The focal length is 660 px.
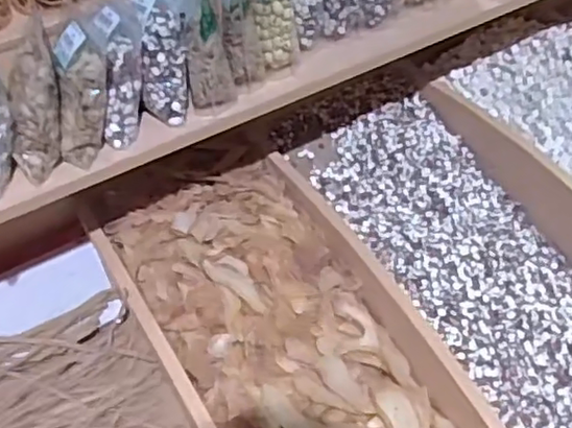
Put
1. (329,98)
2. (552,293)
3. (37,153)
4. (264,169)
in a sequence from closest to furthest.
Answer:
(37,153) → (552,293) → (264,169) → (329,98)

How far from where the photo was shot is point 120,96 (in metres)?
0.620

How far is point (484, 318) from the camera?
2.447 feet

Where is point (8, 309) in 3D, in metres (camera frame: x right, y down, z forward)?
(-0.332, 0.115, 0.789)

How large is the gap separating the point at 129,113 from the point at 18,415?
33.1 cm

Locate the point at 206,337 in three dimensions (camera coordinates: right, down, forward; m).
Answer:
(-0.088, 0.137, 0.723)

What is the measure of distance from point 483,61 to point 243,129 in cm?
35.9

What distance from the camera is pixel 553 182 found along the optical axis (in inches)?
31.55

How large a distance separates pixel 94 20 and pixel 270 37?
172 millimetres

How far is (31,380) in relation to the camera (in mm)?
697

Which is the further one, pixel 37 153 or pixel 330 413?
pixel 330 413

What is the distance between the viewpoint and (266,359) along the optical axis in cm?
70.5

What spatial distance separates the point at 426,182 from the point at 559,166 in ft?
0.526

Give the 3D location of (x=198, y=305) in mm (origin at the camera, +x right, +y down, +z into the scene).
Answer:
(-98, 103, 737)

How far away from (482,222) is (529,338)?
16.8cm

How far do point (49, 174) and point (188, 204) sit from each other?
0.660 feet

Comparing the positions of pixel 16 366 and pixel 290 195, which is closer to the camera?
pixel 16 366

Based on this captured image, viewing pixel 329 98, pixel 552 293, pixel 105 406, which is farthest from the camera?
pixel 329 98

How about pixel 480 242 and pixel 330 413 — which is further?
pixel 480 242

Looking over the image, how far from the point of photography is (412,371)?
720mm

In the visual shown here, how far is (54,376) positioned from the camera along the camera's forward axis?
0.703 m

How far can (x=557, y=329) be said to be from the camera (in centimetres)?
72.8

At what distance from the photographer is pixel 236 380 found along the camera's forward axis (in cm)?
69.3
